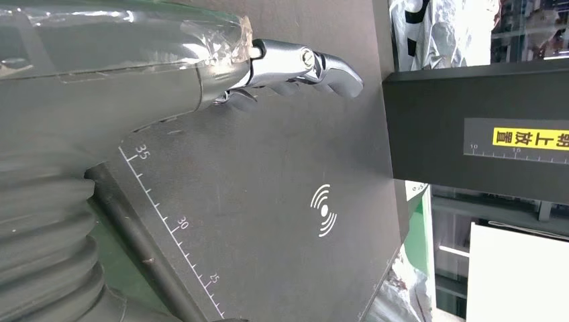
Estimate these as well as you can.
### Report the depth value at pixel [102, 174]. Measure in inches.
Pixel [102, 174] sits about 5.2 inches away.

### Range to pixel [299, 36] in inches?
Maybe 9.1 inches.

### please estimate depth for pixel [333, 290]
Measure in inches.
About 11.8 inches.

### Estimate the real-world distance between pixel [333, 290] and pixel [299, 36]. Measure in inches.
Close to 9.7 inches.

